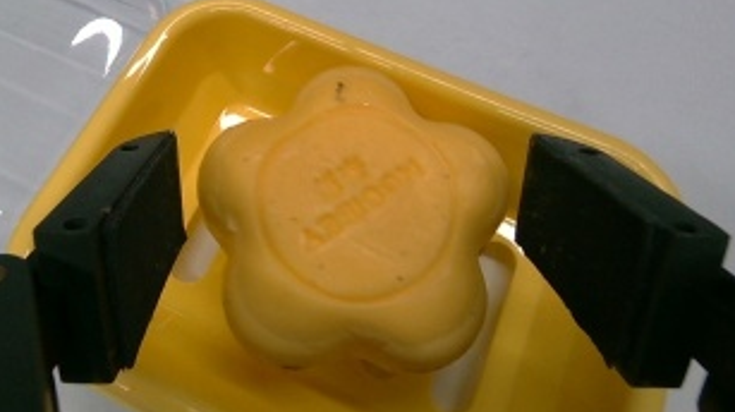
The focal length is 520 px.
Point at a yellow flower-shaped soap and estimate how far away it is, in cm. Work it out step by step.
Pixel: (353, 190)
Edge pixels: (205, 211), (497, 224)
Size in the image = sqrt((497 - 205)^2 + (224 - 211)^2) = 292 px
True size ≈ 5.7 cm
Distance = focal length * true size / size in the image = 520 * 5.7 / 292 = 10.2 cm
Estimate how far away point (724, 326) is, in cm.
6.4
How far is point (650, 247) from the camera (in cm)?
6.7
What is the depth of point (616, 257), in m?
0.07
